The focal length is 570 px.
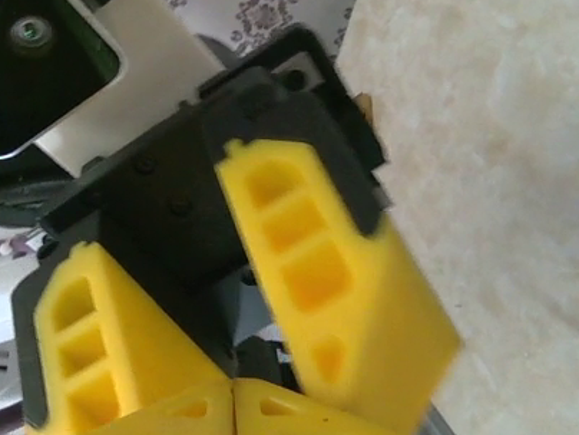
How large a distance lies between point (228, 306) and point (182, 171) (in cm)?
4.4

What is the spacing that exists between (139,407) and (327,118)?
2.57 inches

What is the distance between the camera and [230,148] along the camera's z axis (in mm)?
122

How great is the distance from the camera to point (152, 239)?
14.8 centimetres

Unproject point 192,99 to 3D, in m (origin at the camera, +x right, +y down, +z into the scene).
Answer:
(-0.026, -0.032, 0.151)

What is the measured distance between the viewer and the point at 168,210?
0.474 feet

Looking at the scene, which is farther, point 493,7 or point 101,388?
point 493,7

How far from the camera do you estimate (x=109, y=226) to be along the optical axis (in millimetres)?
138

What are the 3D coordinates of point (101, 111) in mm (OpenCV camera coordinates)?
(-50, -28, 145)

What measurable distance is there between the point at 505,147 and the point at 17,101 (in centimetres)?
36.9

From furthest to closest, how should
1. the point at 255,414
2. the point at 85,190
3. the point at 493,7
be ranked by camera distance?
the point at 493,7
the point at 85,190
the point at 255,414

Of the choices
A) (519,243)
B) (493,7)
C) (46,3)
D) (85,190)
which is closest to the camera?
(46,3)

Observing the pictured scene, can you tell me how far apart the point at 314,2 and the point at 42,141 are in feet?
1.967

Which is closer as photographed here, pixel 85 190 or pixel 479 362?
pixel 85 190

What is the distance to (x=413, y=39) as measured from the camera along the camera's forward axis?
20.69 inches

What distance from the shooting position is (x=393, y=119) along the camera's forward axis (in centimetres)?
53.9

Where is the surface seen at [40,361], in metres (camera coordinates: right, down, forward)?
(-0.052, 0.030, 0.113)

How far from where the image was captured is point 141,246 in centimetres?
14.7

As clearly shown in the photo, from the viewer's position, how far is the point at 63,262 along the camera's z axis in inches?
4.98

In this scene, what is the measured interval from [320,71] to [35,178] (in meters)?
0.122

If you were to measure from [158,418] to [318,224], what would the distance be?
0.047 metres

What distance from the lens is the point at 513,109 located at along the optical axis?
41.3cm

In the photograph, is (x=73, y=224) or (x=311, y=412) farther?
(x=73, y=224)
